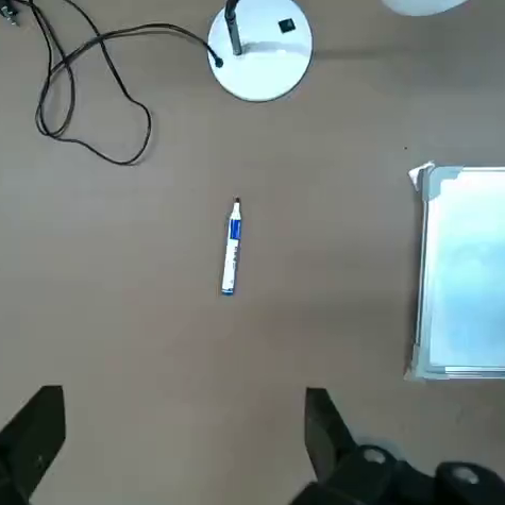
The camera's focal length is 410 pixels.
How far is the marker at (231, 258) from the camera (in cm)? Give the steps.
Real span ≈ 13.8 cm
Endpoints: (227, 295), (238, 197)
Apparent span = √((238 - 227)² + (295 - 197)²) = 99 px
Depth = focal length · real span / apparent span = 410 · 13.8 / 99 = 57.2 cm
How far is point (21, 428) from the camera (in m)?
0.11
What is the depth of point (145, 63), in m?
0.57
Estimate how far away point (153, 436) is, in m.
0.62
